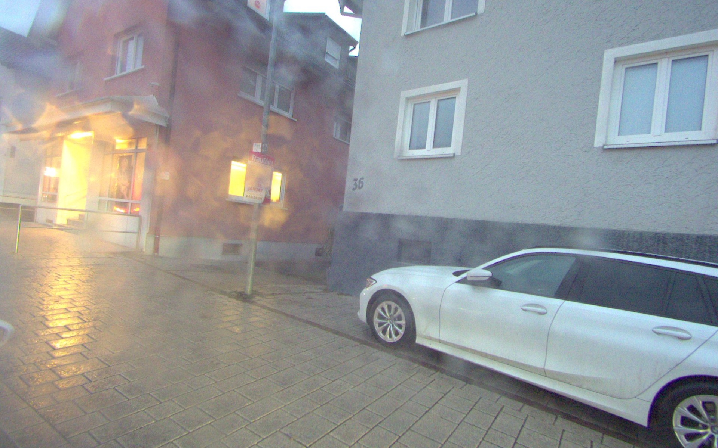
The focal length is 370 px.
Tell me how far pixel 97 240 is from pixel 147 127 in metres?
3.65

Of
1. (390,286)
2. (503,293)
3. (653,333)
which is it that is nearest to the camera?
(653,333)

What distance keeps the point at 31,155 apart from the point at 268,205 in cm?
1778

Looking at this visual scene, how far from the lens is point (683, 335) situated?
107 inches

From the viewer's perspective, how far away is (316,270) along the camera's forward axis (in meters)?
12.8

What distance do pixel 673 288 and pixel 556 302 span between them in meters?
0.83

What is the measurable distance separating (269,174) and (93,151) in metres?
10.3

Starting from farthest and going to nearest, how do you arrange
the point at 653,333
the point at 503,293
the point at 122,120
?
the point at 122,120, the point at 503,293, the point at 653,333

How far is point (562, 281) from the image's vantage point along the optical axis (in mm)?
3327

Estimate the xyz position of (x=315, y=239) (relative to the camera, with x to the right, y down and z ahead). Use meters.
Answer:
(-1.84, 0.23, 14.99)

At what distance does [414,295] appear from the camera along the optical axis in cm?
418

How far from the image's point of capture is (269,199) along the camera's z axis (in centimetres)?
669

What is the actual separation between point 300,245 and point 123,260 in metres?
6.61

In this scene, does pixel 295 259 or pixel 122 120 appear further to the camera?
pixel 295 259

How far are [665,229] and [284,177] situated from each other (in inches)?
442

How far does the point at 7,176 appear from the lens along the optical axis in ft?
54.8

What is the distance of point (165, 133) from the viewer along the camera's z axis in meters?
9.71

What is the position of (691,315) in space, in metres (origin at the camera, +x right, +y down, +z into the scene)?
(2.47, 0.58, 2.75)

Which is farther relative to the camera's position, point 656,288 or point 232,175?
point 232,175

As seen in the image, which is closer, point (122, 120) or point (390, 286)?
point (390, 286)

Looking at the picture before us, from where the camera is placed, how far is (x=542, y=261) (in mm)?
3540

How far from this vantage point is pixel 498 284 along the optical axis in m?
3.65

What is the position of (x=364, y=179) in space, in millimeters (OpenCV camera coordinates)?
(81, -1092, 7671)
